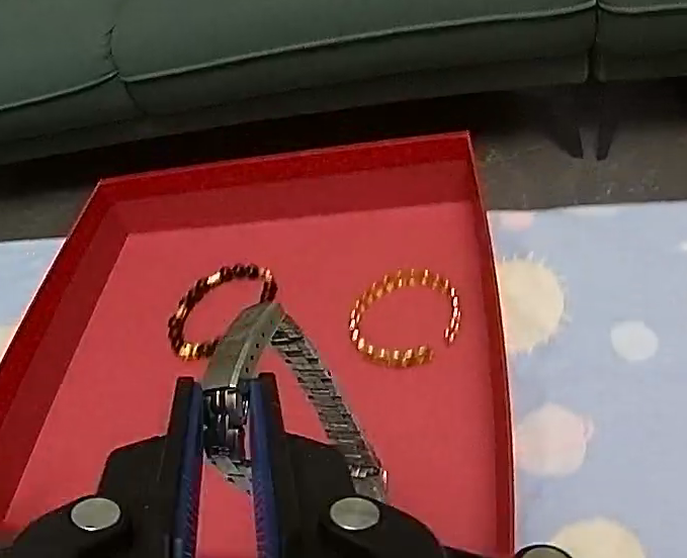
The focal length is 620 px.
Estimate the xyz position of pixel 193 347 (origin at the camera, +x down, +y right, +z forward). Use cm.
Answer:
(3.7, -7.9, 32.6)

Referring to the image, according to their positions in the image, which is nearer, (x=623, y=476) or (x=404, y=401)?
(x=623, y=476)

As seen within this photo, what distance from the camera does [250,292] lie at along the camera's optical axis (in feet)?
1.158

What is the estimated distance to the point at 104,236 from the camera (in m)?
0.382

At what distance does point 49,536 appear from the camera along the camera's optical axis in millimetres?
70

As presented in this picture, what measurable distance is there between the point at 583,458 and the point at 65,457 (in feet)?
0.818

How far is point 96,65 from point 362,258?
694 millimetres

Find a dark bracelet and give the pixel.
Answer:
(215, 314)

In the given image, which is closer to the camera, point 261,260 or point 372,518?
point 372,518

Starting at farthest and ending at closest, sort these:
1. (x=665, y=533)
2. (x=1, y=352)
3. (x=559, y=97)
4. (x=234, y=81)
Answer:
(x=559, y=97)
(x=234, y=81)
(x=1, y=352)
(x=665, y=533)

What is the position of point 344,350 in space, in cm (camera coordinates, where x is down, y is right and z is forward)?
(3.6, 0.1, 31.5)

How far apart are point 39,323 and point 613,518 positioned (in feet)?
0.978

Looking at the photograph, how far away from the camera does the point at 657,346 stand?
276mm

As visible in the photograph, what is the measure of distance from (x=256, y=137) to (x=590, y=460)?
1059 millimetres

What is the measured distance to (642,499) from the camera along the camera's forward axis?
227mm

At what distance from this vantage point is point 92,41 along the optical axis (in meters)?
0.850

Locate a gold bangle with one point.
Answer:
[402,319]

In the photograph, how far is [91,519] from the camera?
7.5 centimetres

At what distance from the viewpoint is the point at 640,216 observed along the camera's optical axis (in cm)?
33.4
